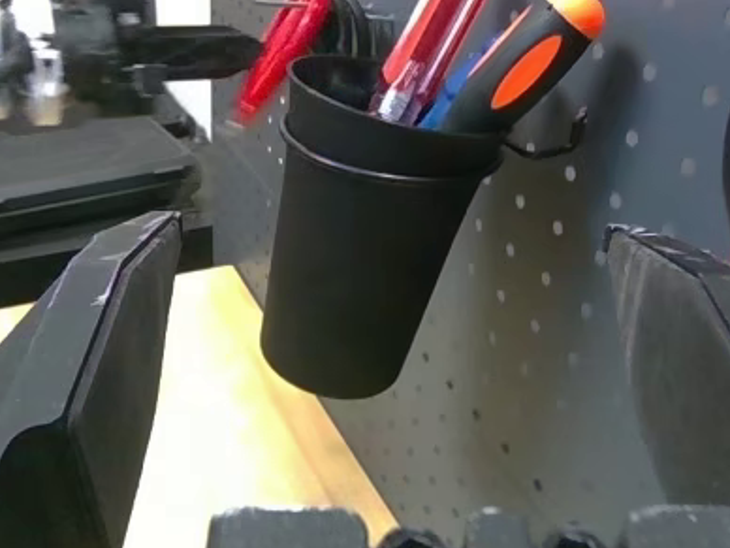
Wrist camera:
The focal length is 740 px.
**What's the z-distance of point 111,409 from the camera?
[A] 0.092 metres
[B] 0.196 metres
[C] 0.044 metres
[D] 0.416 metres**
A

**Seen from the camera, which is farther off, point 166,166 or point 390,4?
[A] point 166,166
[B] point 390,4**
A

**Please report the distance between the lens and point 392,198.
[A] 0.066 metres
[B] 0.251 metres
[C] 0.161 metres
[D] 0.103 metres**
B

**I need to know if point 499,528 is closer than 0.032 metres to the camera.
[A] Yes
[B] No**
B

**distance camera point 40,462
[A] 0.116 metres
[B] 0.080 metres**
B

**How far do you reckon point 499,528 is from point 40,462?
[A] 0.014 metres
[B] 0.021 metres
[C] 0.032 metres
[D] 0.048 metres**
D

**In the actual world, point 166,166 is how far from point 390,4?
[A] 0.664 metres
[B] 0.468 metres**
A

